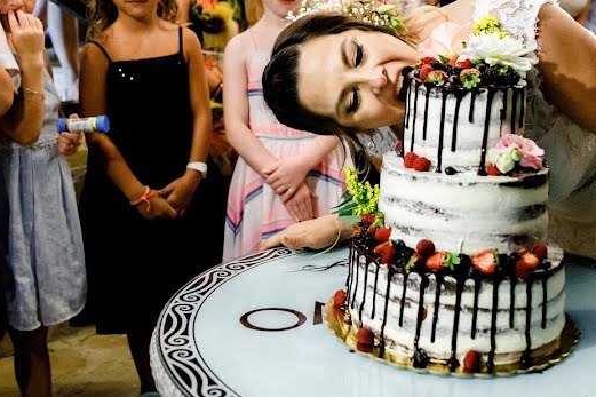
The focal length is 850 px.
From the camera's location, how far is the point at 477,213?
1444mm

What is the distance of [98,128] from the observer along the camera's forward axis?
2529 millimetres

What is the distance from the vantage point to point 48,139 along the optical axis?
2.58 m

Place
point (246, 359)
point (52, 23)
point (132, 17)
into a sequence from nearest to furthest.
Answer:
1. point (246, 359)
2. point (132, 17)
3. point (52, 23)

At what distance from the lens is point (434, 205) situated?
1459mm

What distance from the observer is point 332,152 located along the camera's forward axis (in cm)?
281

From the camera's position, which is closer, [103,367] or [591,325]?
[591,325]

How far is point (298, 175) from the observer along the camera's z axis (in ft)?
9.01

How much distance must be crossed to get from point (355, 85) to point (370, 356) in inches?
22.3

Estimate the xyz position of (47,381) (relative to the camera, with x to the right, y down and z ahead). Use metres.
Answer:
(-0.76, 0.55, 2.62)

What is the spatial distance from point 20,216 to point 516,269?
1.57m

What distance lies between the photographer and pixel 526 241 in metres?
1.50

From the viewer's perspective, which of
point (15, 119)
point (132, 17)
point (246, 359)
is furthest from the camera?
point (132, 17)

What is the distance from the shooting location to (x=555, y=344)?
1.53 metres

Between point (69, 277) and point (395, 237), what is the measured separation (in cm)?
139

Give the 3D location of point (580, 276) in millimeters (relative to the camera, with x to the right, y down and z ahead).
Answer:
(627, 171, 1928)

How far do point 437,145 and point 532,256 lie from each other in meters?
0.25

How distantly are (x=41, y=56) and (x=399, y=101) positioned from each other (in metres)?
1.13

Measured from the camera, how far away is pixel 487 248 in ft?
4.78

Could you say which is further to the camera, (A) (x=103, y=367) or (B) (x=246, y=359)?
(A) (x=103, y=367)

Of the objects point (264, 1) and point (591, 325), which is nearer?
point (591, 325)

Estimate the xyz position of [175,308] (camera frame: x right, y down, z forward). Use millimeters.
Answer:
(-234, 209, 1647)

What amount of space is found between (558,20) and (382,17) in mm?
382
